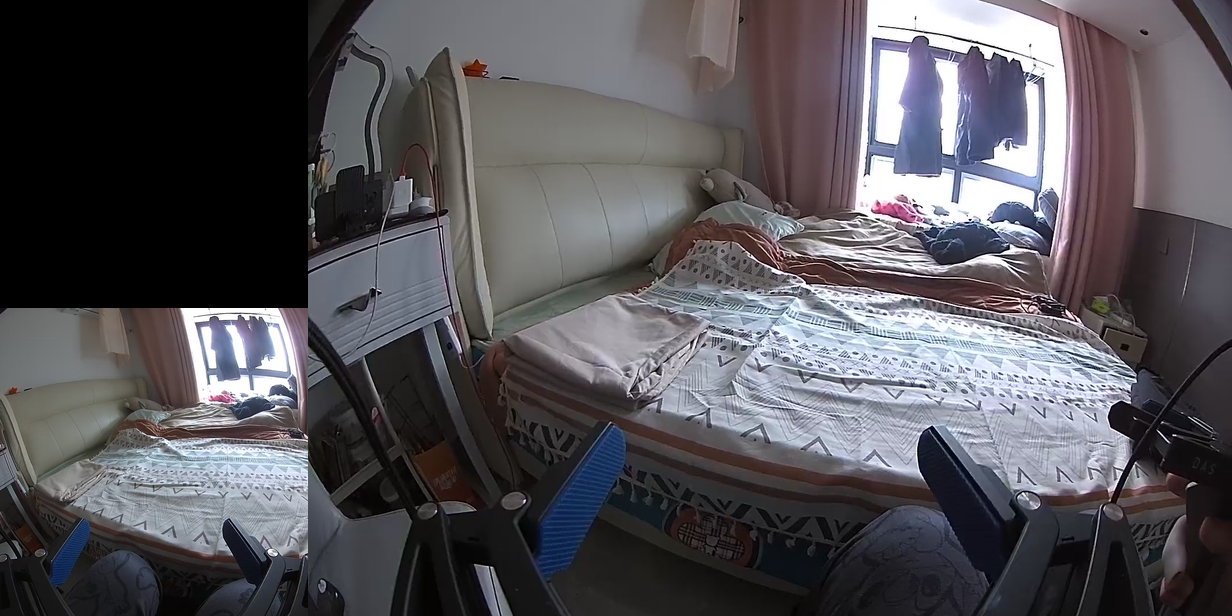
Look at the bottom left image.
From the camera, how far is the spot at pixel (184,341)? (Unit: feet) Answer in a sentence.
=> The spot at pixel (184,341) is at a depth of 5.1 feet.
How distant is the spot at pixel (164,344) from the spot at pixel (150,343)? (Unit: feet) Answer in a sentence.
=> Measured in 3D, the distance from the spot at pixel (150,343) to the spot at pixel (164,344) is 0.6 feet.
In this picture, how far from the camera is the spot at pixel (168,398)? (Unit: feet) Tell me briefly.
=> The depth of the spot at pixel (168,398) is 6.0 feet.
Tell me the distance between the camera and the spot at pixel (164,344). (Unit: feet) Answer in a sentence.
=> Looking through the camera, the spot at pixel (164,344) is about 5.2 feet away.
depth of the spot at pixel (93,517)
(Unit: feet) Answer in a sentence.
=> The estimated depth of the spot at pixel (93,517) from the camera is 1.1 feet.
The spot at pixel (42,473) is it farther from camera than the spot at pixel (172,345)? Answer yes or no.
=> no
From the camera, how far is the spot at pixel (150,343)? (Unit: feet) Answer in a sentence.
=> The spot at pixel (150,343) lies at roughly 5.3 feet from the camera.
